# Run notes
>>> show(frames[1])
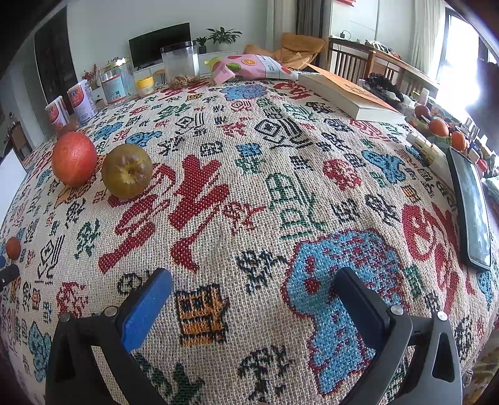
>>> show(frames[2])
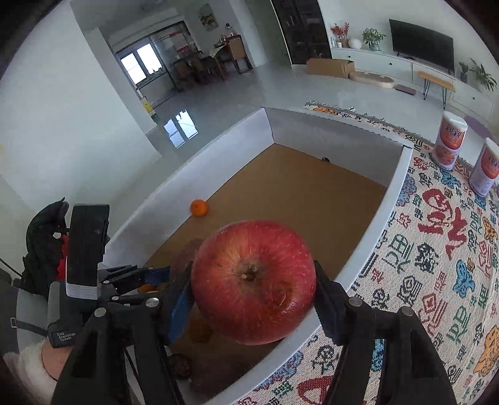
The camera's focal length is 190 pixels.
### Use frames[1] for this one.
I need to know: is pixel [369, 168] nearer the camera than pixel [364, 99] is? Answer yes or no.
yes

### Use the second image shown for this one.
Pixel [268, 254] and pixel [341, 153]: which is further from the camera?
When pixel [268, 254] and pixel [341, 153] are compared by camera distance, the farther is pixel [341, 153].

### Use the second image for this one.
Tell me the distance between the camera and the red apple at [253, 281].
The red apple at [253, 281] sits 0.082m from the camera.

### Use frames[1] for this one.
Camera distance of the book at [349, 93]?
Along the camera's viewing axis, the book at [349, 93] is 0.245m out.

